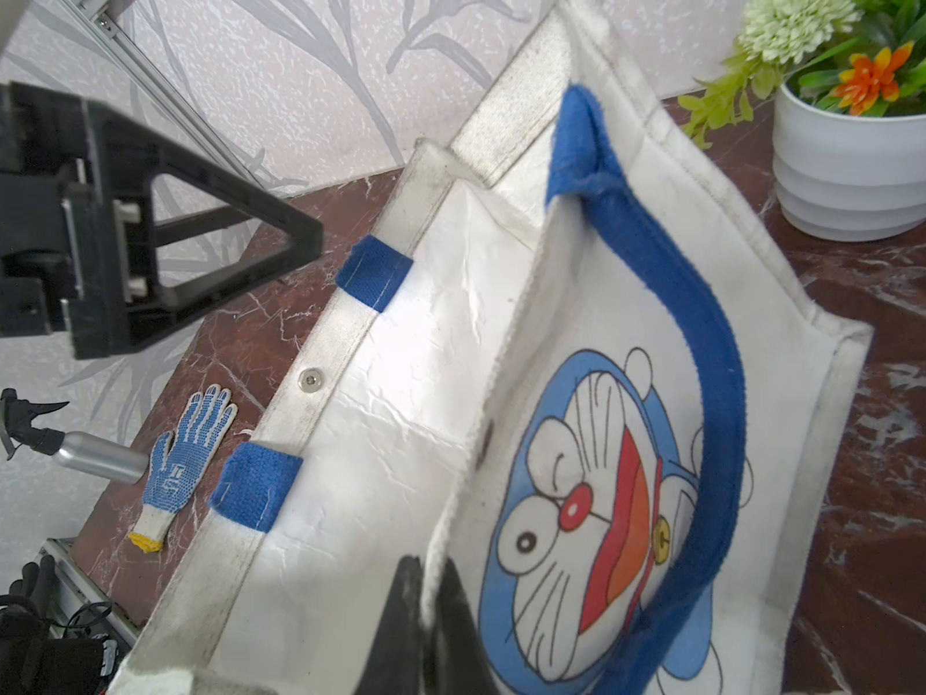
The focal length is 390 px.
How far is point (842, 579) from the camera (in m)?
0.225
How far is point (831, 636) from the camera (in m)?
0.217
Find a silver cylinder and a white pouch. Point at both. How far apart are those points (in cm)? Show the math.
Silver cylinder: at (89, 454), depth ~ 55.6 cm
White pouch: at (510, 421), depth ~ 10.8 cm
Gap across the image ~ 51.3 cm
Depth gap = 55.6 - 10.8 = 44.8 cm
Straight-line distance = sqrt(gap across the image**2 + depth gap**2) = sqrt(51.3**2 + 44.8**2) = 68.1 cm
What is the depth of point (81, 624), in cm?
48.9
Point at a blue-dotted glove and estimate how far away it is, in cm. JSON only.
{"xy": [178, 459], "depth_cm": 57.1}
